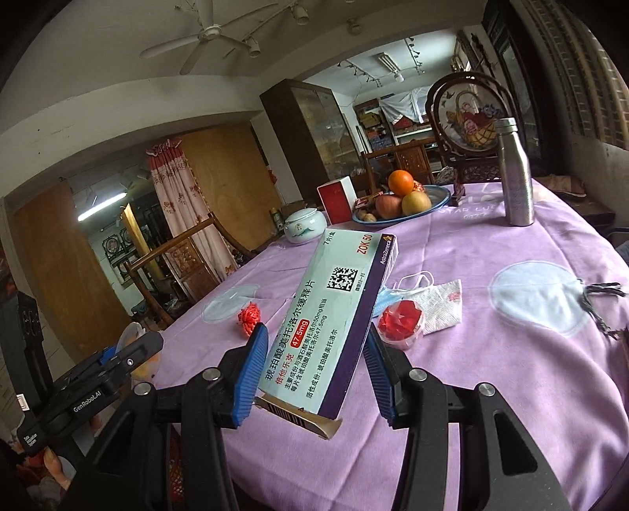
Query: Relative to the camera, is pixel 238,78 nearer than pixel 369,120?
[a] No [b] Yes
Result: b
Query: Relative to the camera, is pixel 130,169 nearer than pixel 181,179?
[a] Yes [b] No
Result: b
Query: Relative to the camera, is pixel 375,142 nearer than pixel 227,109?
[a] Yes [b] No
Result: b
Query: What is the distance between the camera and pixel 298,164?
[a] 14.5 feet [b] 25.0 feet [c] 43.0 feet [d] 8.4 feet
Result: d
